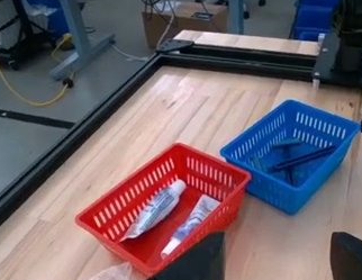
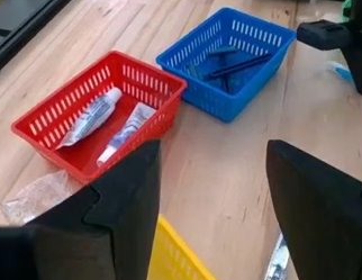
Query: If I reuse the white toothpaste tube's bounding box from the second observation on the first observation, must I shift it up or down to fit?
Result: down
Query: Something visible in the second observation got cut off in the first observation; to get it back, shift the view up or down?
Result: down
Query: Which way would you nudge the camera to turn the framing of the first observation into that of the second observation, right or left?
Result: right
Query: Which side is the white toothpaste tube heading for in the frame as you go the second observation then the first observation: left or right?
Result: right
